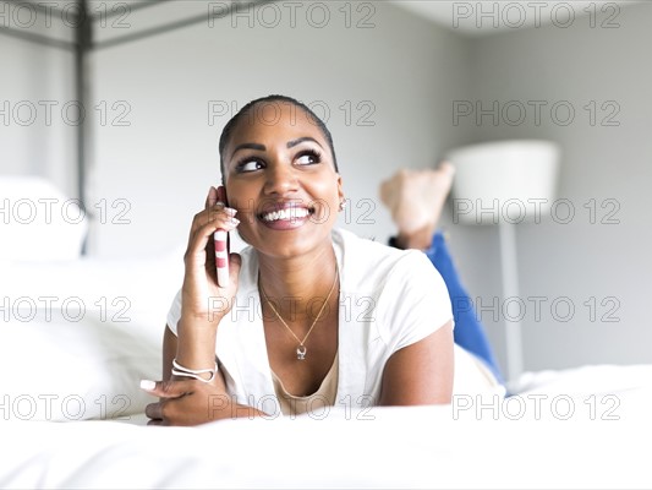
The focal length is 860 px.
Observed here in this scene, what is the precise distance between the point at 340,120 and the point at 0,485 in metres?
2.44

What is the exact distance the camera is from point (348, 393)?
1052 mm

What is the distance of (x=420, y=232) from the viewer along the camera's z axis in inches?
71.5

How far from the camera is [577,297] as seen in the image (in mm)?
3681

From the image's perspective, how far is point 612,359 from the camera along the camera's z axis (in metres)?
3.48

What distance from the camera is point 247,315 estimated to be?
1.12m

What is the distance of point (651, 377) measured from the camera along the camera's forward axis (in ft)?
4.41

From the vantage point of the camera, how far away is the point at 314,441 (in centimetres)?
64

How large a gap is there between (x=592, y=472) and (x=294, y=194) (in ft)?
1.74

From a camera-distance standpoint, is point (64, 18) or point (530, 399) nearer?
point (530, 399)

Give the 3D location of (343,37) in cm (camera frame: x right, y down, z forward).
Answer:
(6, -73, 303)

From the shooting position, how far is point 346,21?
3.08 metres

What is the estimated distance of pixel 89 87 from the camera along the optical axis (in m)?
2.00

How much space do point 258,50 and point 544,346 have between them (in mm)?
2055

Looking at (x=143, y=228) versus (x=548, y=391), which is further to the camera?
(x=143, y=228)

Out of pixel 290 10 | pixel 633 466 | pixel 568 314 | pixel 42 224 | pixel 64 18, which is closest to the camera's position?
pixel 633 466

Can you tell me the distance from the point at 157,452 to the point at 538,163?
3.17 metres

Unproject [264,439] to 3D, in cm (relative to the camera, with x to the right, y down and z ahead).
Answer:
(-5, 15, 65)

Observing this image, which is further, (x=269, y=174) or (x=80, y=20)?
(x=80, y=20)

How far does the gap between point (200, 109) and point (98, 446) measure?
158 centimetres

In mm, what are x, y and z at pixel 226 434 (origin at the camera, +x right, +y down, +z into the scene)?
(-81, 154, 696)

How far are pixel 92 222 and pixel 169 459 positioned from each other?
4.77ft

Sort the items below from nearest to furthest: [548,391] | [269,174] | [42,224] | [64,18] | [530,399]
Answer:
[530,399]
[269,174]
[548,391]
[42,224]
[64,18]
